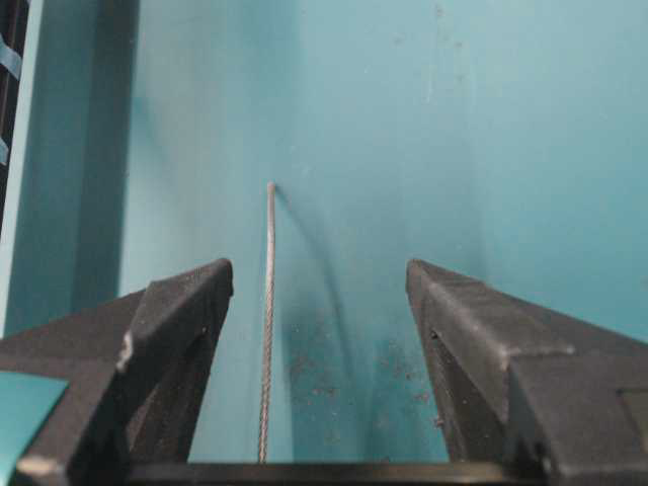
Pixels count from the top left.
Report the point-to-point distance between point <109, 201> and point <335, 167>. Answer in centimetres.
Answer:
7.0
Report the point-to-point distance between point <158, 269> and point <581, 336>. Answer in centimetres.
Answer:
13.5
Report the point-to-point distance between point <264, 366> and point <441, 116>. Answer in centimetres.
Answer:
9.4
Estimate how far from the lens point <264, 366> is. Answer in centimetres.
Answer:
18.5
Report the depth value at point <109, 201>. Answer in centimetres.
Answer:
20.3
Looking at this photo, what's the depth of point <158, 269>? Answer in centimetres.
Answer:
19.6
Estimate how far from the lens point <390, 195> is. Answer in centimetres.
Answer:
20.0
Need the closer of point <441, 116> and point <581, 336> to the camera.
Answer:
point <581, 336>
